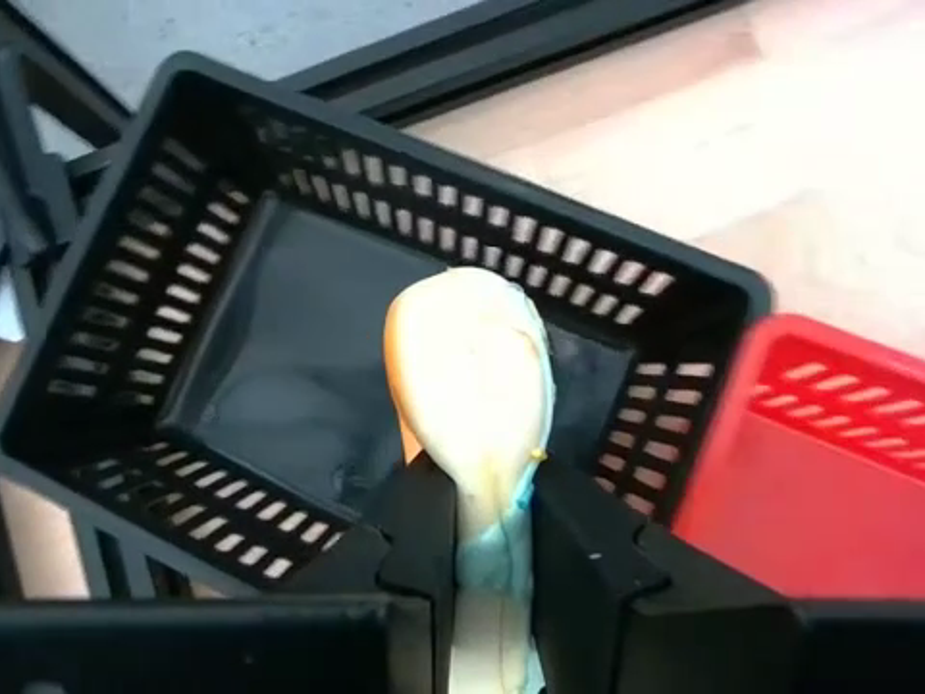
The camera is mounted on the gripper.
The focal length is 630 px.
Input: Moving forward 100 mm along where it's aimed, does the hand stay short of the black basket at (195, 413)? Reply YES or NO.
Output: NO
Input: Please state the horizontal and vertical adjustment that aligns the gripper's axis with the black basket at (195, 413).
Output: left 82 mm and down 29 mm
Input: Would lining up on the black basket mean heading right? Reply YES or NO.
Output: NO
